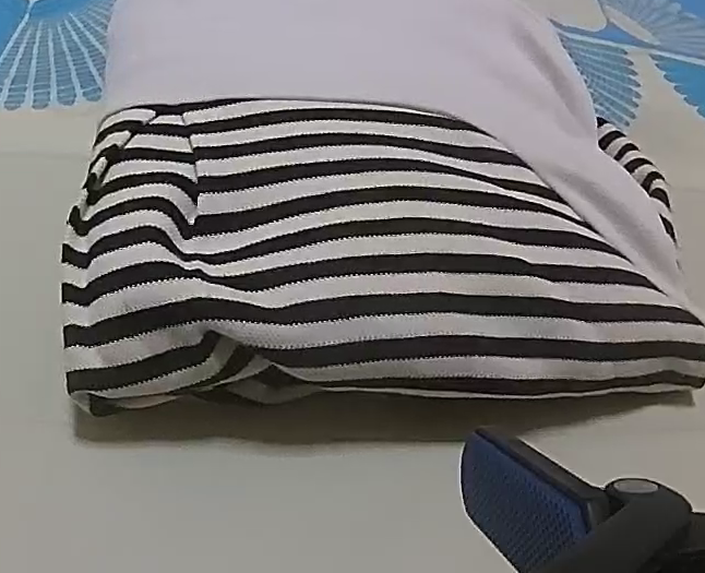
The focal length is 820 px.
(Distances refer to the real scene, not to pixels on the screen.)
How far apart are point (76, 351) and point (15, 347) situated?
56 mm

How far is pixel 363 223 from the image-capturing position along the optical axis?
0.309 metres

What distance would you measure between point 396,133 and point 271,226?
0.077 meters

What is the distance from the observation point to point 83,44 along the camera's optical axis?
47.4 cm

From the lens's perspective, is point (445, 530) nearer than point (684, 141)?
Yes

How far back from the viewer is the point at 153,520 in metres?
0.279

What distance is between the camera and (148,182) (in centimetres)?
30.3

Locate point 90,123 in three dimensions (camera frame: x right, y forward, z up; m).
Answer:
(-0.143, 0.423, 0.089)

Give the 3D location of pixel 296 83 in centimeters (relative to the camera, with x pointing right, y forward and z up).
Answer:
(-2.3, 34.8, 8.9)

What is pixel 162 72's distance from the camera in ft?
1.137

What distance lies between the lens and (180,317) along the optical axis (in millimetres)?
272

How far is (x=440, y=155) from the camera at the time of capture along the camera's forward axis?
0.346 metres

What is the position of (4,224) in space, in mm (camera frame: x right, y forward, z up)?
(-163, 358, 29)

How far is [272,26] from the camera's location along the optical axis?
14.59 inches

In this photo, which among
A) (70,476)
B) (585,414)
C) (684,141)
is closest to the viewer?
(70,476)

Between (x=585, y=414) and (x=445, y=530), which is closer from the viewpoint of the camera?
(x=445, y=530)

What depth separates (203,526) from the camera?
282mm

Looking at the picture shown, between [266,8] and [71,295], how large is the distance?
18.1 cm

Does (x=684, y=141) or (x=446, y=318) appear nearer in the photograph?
(x=446, y=318)

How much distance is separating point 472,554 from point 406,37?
0.244 m

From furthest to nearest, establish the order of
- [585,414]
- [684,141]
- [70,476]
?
[684,141] → [585,414] → [70,476]

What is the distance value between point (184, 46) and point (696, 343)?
274mm

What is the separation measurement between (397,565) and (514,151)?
0.626ft
